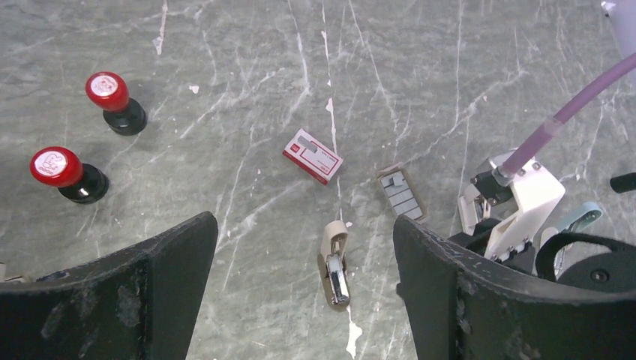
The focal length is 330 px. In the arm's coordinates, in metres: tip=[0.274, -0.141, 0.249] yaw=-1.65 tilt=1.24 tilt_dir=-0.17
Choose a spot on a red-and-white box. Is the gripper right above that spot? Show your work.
Red-and-white box: pixel (305, 151)
Going straight down, the gripper lands at: (261, 264)
Error right in the image ≈ 0.044 m
Error up in the image ≈ 0.136 m
Image right, in the arm's axes = (cos(yaw), sin(yaw)) = (cos(-1.65), sin(-1.65)) = (-0.079, -0.997)
Image up, in the arm's axes = (-sin(yaw), cos(yaw)) = (0.997, -0.079)
Move = error right * image right + error up * image up = 0.044 * (-0.079, -0.997) + 0.136 * (0.997, -0.079) = (0.132, -0.055) m
Target = tip + move = (0.274, -0.141) + (0.132, -0.055) = (0.406, -0.196) m
Length of the move = sqrt(0.132^2 + (-0.055)^2) = 0.143 m
Lined up (within 0.02 m)? 0.143 >= 0.02, so no
